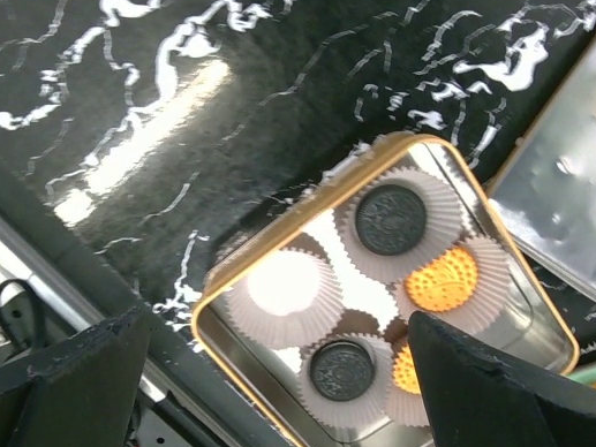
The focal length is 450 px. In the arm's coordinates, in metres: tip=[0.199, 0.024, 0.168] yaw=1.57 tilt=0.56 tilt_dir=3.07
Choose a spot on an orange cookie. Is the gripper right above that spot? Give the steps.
Orange cookie: at (442, 285)
Where the gripper would land: (274, 237)
Offset right in the picture ≈ 0.114 m
Offset up in the picture ≈ -0.040 m
Picture right, in the arm's axes = (cos(yaw), sin(yaw)) = (cos(1.57), sin(1.57)) = (0.001, 1.000)
Picture up, in the arm's axes = (-sin(yaw), cos(yaw)) = (-1.000, 0.001)
Move = offset right × picture right + offset up × picture up = 0.114 × (0.001, 1.000) + (-0.040) × (-1.000, 0.001) = (0.040, 0.114) m
New position = tip + move = (0.199, 0.024) + (0.040, 0.114) = (0.239, 0.138) m
Distance to move = √(0.040² + 0.114²) = 0.121 m
Lined up (within 0.02 m)? 0.121 ≥ 0.02, so no
